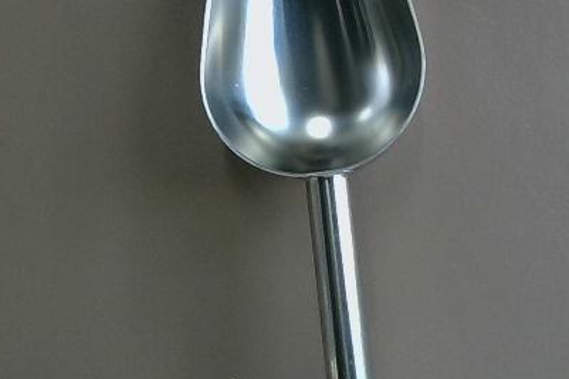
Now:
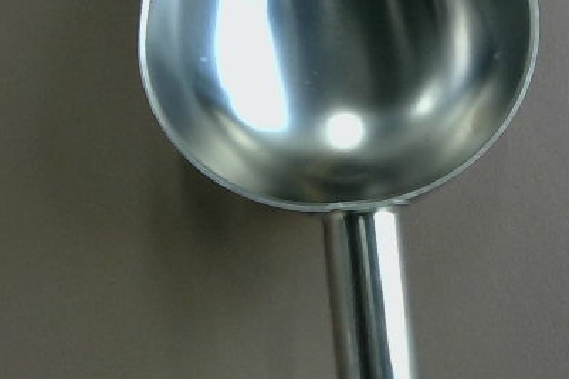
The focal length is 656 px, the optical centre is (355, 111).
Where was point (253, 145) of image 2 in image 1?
[267, 138]
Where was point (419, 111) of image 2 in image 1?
[362, 115]
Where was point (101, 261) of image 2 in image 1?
[177, 205]
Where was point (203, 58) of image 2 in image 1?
[236, 85]
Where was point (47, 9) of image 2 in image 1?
[137, 50]
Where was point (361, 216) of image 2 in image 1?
[326, 179]
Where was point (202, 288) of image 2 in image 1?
[238, 221]
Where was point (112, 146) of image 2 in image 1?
[181, 135]
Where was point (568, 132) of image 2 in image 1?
[461, 123]
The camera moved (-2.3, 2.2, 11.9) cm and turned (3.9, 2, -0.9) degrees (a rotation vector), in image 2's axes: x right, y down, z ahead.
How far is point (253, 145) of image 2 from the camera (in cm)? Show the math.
Match in image 1: (267, 138)
Lens distortion: small
With the camera's turn undone = (267, 138) rotated by (-3.9, -2, 0.9) degrees = (242, 182)
Disparity in y = 182 - 145 = 37 px
Pixels from centre = 182 - 111 = 71 px
Depth = (focal length · move down - pixels from centre · move ahead) / disparity = (656 · 2.2 - 71 · 11.9) / 37 = (1443.2 - 844.9) / 37 = 598.3 / 37 = 16.2 cm
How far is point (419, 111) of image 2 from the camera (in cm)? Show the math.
Match in image 1: (362, 115)
Lens distortion: small
With the camera's turn undone = (362, 115) rotated by (-3.9, -2, 0.9) degrees = (339, 160)
Disparity in x = 339 - 419 = -80 px
Pixels from centre = 339 - 355 = -16 px
Depth = (focal length · move right - pixels from centre · move ahead) / disparity = (656 · (-2.3) - (-16) · 11.9) / (-80) = (-1508.8 - (-190.4)) / (-80) = -1318.4 / (-80) = 16.5 cm
